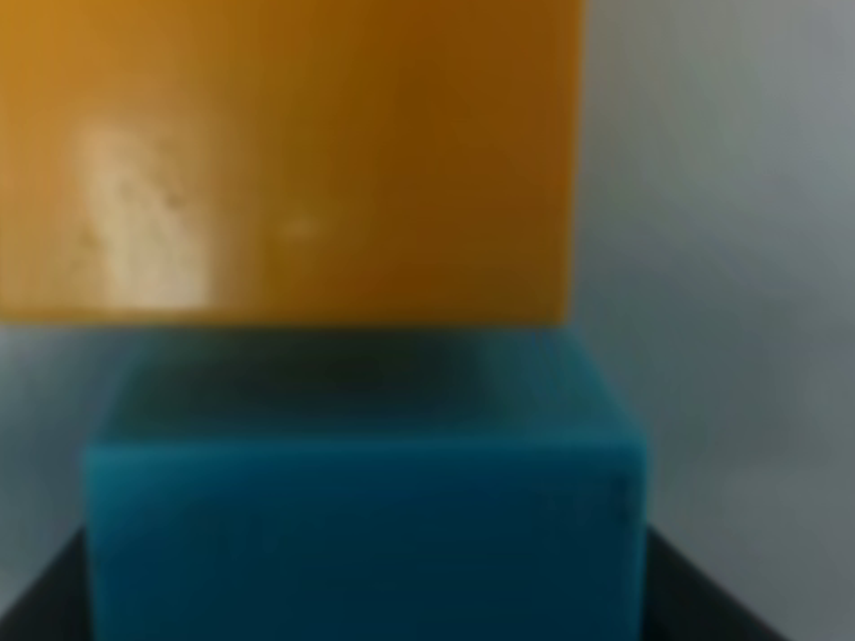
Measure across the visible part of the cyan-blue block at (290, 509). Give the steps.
True span ≈ 4.2 cm
Opposite edges: (85, 509), (643, 509)
Apparent span = 643 - 85 = 558 px
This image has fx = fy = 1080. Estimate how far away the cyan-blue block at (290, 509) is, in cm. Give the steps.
Depth = focal length × true span / apparent span = 1080 × 4.2 / 558 = 8.1 cm
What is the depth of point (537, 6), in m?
0.071
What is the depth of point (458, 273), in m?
0.075
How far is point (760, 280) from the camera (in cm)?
11.5
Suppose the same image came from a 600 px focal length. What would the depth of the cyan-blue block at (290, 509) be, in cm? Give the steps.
Depth = focal length × true span / apparent span = 600 × 4.2 / 558 = 4.5 cm
